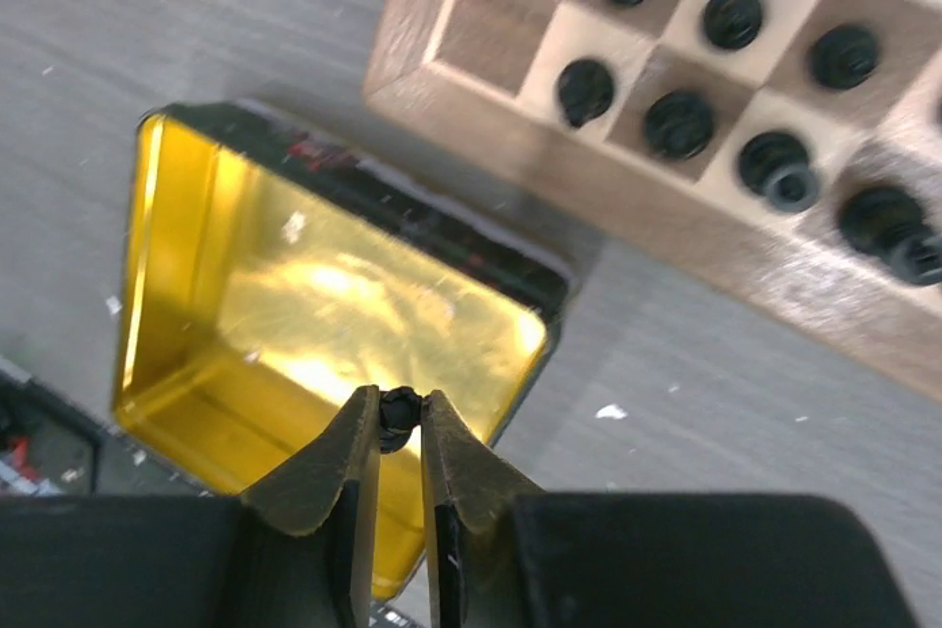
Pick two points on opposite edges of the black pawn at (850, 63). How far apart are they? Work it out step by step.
Actual span ~ 1.5 cm
Opposite edges: (822, 35), (866, 79)
Apparent span = sqrt((866 - 822)**2 + (79 - 35)**2) = 62 px
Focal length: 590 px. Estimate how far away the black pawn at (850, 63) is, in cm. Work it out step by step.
Depth = focal length * actual span / apparent span = 590 * 1.5 / 62 = 14.3 cm
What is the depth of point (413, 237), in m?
0.193
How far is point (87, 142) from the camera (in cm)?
29.9
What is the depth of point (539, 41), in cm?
17.6
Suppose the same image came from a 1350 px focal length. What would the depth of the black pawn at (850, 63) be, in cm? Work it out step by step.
Depth = focal length * actual span / apparent span = 1350 * 1.5 / 62 = 32.7 cm
